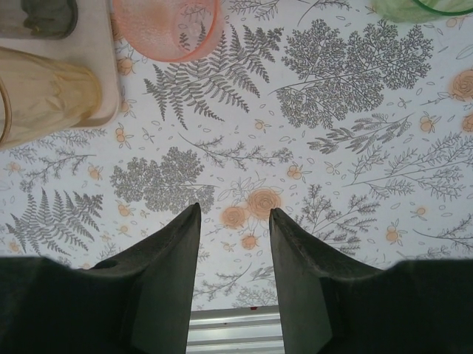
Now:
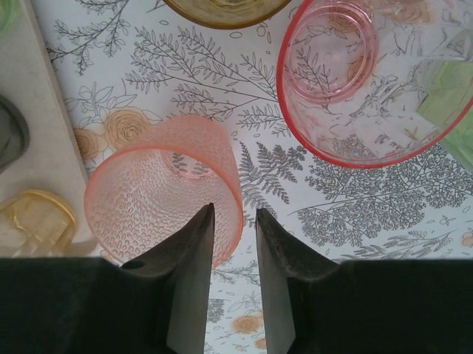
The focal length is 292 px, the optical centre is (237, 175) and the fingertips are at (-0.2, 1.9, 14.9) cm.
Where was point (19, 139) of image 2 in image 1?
[70, 16]
